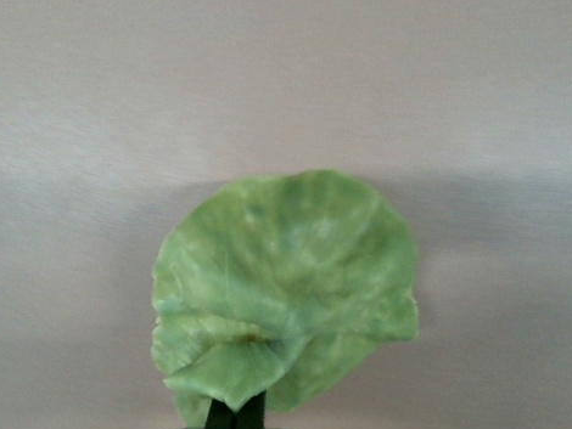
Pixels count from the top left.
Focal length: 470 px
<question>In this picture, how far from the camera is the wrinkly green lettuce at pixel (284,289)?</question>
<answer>5.8 in</answer>
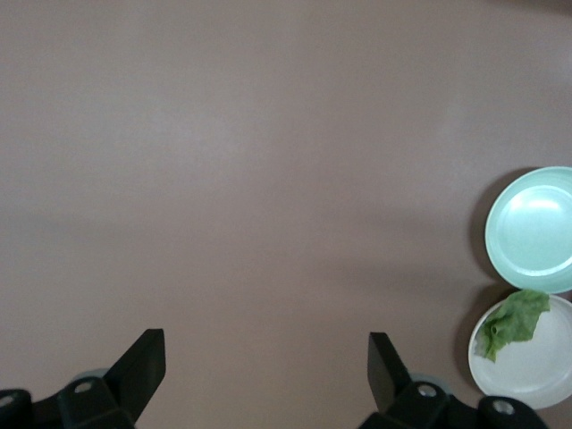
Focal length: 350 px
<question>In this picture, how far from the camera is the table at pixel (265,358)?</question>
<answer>23.2 in</answer>
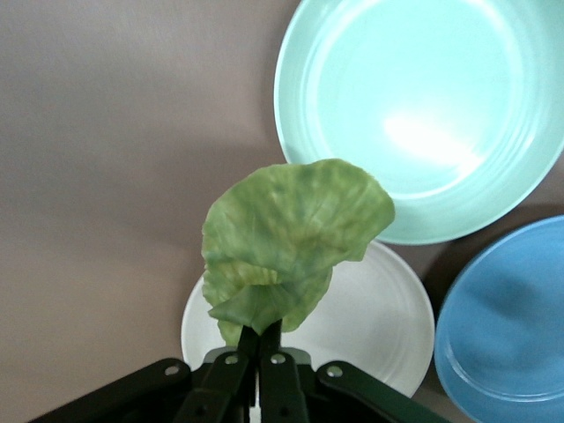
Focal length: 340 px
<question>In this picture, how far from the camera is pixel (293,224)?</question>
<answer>5.9 in</answer>
